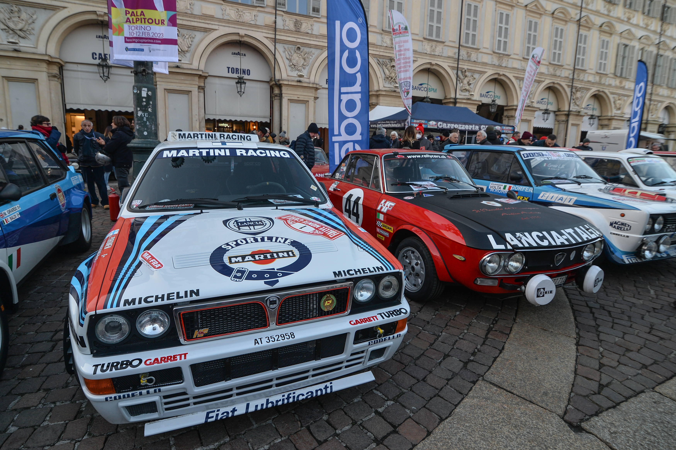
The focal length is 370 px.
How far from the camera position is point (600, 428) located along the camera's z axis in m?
2.37

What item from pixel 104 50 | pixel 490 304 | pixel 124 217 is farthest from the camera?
pixel 104 50

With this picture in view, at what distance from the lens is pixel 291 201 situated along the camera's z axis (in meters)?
3.16

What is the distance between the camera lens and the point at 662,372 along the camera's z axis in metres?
3.04

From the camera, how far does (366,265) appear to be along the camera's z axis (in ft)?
7.55

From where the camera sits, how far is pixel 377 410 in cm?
247

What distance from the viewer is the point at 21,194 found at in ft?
10.5

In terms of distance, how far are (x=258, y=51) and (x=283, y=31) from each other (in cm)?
142

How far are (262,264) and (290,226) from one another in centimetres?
56

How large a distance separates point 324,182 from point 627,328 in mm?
4288

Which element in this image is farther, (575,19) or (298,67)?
(575,19)

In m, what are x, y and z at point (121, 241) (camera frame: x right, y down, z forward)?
(-1.40, 0.11, 2.39)

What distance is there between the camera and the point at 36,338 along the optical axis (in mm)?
3176

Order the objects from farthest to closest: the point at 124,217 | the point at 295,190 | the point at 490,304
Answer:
the point at 490,304
the point at 295,190
the point at 124,217

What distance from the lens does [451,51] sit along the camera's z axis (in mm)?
19922

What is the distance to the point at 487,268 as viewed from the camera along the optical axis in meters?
3.37

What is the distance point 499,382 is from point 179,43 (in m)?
16.6

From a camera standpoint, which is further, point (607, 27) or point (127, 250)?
point (607, 27)

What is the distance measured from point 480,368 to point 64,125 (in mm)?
16865

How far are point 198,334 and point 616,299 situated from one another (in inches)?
190

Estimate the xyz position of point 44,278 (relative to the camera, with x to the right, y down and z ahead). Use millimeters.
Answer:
(-3482, 641, 4410)

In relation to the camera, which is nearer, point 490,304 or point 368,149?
point 490,304

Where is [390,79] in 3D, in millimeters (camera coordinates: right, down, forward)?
(2617, -7308, 18594)
